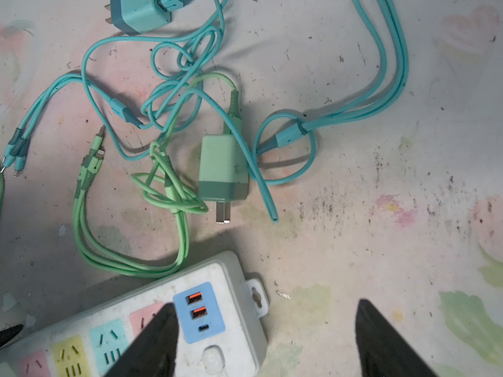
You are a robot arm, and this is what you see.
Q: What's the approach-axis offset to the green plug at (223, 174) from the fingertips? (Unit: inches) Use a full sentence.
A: Projected onto the approach axis, the distance from the fingertips to the green plug at (223, 174) comes to 4.0 inches.
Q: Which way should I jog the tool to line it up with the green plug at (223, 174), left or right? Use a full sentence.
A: Aligning the TCP with the green plug at (223, 174) requires a shift to the left.
